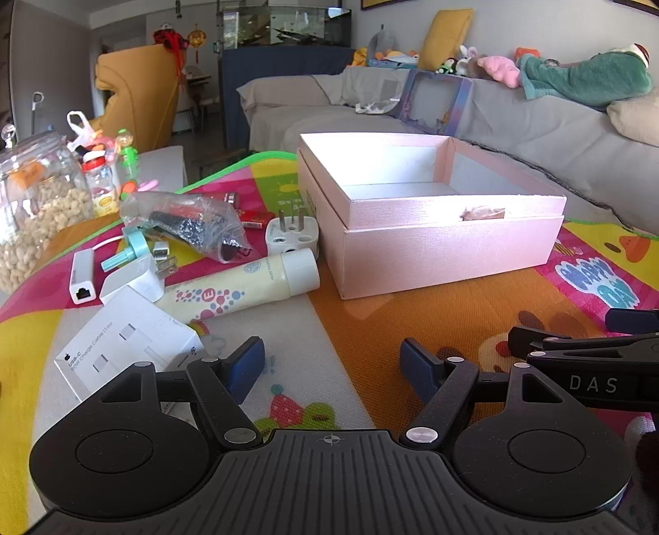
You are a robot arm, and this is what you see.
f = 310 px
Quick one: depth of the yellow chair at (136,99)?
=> 130.1cm
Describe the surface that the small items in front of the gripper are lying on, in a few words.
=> A colourful patterned cloth
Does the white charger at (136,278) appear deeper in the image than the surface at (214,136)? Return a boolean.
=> false
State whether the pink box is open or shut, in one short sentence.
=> The pink box is open.
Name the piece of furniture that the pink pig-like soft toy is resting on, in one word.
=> Sofa
